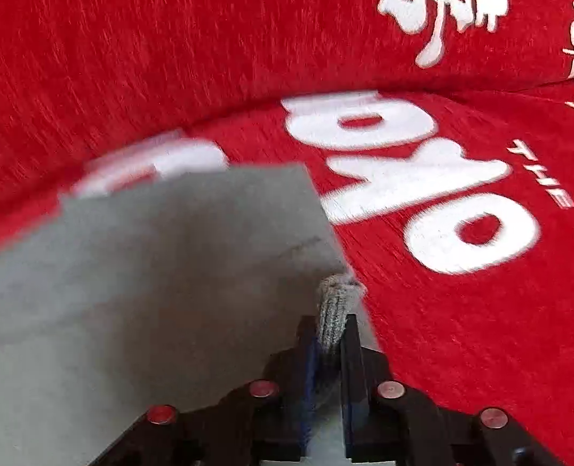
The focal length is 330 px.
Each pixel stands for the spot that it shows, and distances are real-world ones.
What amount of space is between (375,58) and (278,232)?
0.580ft

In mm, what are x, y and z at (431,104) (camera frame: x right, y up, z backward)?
(152, 140, -311)

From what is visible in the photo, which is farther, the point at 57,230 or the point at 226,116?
the point at 226,116

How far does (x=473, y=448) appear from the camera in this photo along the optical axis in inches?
2.24

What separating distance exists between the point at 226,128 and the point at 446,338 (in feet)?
0.766

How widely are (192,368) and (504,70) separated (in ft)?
1.376

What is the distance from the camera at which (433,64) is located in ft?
0.876

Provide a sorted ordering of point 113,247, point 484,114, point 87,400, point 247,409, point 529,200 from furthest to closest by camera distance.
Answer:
point 484,114, point 529,200, point 113,247, point 87,400, point 247,409

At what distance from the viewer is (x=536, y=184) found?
0.253 meters

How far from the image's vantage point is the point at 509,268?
0.188 meters

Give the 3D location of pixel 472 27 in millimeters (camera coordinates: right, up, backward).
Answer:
(176, 208, -243)

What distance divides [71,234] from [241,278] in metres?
0.133

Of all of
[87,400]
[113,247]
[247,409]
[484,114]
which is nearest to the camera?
[247,409]

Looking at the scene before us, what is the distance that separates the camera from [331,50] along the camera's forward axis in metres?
0.228

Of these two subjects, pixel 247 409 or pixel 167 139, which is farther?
pixel 167 139

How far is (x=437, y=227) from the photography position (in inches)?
8.18

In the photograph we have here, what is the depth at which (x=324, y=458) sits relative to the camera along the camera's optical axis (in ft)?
0.410

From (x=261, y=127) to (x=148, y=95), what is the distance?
10.1 cm

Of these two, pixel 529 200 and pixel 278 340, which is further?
pixel 529 200

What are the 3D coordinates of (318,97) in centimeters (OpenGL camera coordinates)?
(2.7, 12.8, -29.3)

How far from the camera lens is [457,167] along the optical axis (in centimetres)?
24.6

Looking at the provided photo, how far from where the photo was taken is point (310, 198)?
0.210m

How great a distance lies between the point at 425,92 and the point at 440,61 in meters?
0.049
